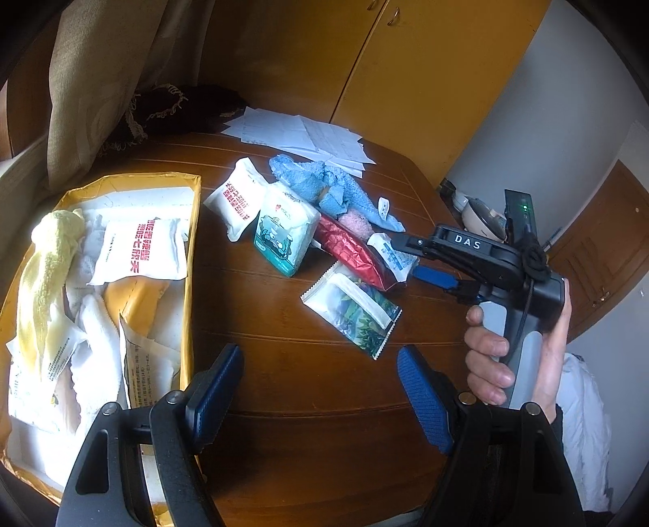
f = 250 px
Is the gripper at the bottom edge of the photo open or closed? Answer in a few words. It is open.
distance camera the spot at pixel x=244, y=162 Around 24.9 cm.
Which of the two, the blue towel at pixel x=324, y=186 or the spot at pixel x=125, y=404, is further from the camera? Probably the blue towel at pixel x=324, y=186.
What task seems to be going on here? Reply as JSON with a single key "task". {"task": "sorting packets and cloths between the table and a box"}
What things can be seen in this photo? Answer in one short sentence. A box of cloths and packets, more packets and a blue cloth on a wooden table, white papers, a hand holding a black gripper device, a curtain and yellow-brown cabinets.
